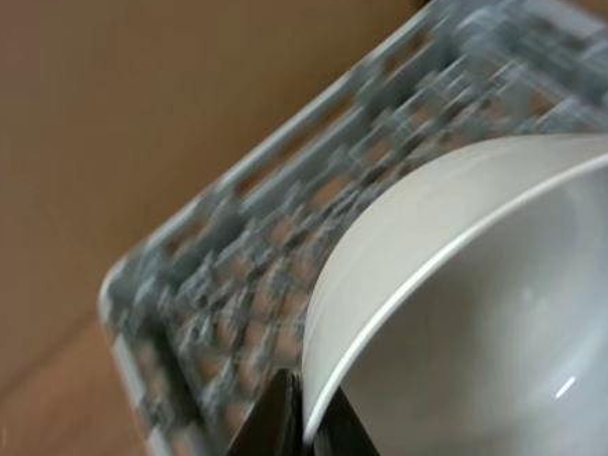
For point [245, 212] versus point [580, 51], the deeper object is point [245, 212].
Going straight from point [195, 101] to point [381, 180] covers 8 in.
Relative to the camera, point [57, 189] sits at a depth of 16 in.
